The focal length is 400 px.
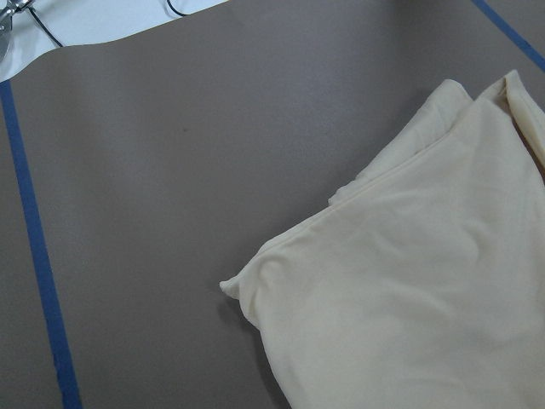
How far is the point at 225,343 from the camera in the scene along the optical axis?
0.764ft

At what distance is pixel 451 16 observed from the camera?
339 millimetres

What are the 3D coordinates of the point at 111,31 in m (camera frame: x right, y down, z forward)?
(-0.200, -0.218, 0.491)

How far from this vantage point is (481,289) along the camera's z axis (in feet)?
0.784

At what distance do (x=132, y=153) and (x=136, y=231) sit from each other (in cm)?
6.3

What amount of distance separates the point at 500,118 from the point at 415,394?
205mm

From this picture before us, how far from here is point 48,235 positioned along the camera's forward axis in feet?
0.877

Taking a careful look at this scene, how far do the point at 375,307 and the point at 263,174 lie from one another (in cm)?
11.6

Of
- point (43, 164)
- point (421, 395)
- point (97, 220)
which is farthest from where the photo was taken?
point (43, 164)

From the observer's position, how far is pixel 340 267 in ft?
0.819

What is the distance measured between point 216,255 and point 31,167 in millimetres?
157

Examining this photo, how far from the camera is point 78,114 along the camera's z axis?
311 millimetres

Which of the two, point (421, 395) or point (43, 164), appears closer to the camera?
point (421, 395)

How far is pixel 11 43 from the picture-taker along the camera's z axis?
1.602 ft

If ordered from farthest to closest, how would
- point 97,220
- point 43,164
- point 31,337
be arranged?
point 43,164 → point 97,220 → point 31,337

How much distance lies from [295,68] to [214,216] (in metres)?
0.143

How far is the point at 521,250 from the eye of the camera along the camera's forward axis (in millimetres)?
248

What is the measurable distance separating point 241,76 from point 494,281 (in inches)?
9.22

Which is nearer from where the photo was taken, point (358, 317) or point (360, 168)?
point (358, 317)

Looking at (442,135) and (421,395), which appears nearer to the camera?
(421,395)

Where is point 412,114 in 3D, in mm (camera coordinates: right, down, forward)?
(105, -69, 298)

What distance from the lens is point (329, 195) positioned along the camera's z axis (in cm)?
27.4

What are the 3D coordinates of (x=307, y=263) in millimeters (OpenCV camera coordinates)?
(22, 36, 250)
